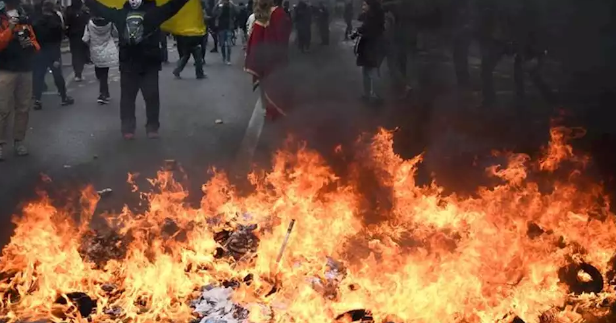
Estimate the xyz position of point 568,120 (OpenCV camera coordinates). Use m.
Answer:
(2.15, -0.34, 5.85)

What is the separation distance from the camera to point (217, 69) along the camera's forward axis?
15.7m

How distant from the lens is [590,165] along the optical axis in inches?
232

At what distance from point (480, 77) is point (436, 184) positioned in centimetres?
100

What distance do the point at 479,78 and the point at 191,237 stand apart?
2964 mm

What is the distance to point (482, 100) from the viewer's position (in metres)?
6.25

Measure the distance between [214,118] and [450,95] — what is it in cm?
425

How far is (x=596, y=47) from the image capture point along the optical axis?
519 centimetres

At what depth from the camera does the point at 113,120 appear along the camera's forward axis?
31.4 ft

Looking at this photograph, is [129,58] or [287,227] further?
[129,58]

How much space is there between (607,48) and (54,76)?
822cm

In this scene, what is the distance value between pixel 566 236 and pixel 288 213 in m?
1.87

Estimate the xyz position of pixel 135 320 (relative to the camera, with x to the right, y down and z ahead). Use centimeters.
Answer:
(-92, 85, 378)

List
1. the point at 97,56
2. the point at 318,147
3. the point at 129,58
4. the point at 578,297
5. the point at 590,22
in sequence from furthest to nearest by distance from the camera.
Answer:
the point at 97,56
the point at 129,58
the point at 318,147
the point at 590,22
the point at 578,297

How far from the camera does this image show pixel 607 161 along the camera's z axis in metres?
5.84

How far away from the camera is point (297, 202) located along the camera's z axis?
5.03 meters

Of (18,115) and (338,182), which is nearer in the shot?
(338,182)

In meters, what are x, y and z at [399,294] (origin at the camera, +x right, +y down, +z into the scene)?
(0.49, 0.71, 3.78)

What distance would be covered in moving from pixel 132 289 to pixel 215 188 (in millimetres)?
1730

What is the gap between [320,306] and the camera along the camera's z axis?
12.2ft

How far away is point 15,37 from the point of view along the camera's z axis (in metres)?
6.93

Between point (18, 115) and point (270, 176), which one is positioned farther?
point (18, 115)

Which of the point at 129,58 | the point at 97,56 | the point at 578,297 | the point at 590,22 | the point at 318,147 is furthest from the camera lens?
the point at 97,56
